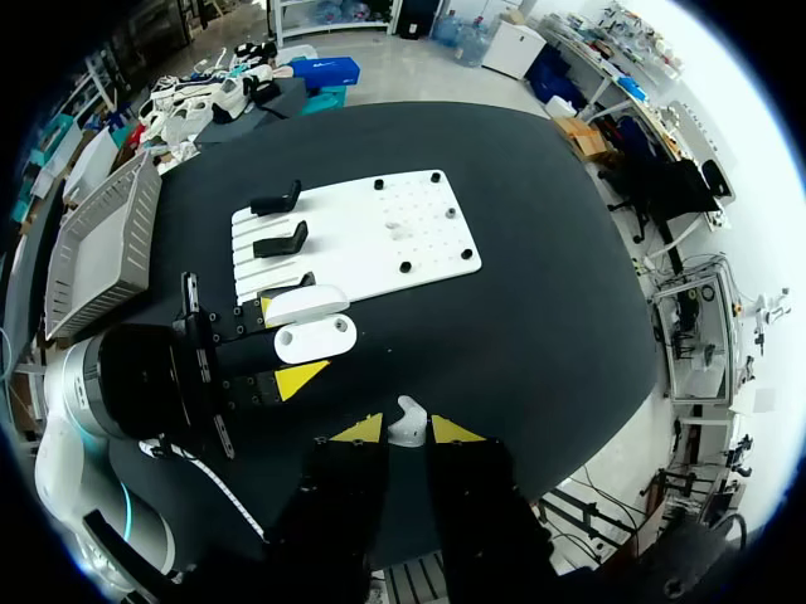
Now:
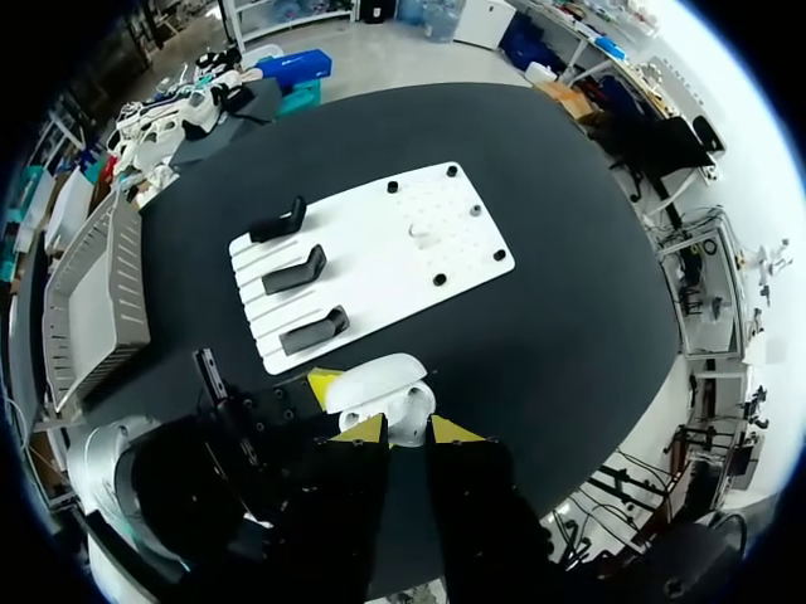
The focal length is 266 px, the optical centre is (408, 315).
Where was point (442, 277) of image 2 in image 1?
[408, 265]
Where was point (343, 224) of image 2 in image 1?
[331, 210]
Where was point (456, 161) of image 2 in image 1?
[441, 169]
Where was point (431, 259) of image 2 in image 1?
[401, 250]
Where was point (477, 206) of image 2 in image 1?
[453, 210]
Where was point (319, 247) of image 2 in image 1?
[304, 222]
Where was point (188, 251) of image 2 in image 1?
[197, 215]
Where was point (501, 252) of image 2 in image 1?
[468, 251]
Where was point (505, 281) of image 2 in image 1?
[471, 279]
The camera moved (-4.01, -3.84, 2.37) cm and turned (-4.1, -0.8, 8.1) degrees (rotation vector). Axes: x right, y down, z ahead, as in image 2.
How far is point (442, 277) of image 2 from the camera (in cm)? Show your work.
In image 1: (408, 265)
Lens distortion: small
Corrected for the turn = (408, 265) rotated by (4.1, 0.8, -8.1) degrees = (403, 245)
Shift in x = 403 - 442 = -39 px
Pixels from centre = 403 - 408 = -5 px
Depth = (focal length * move right - pixels from centre * move ahead) / shift = (266 * (-4.01) - (-5) * 2.37) / (-39) = (-1066.66 - (-11.85)) / (-39) = -1054.81 / (-39) = 27.0 cm
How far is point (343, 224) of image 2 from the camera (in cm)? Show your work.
In image 1: (331, 210)
Lens distortion: too large to triangulate
Estimated depth ≈ 26.9 cm
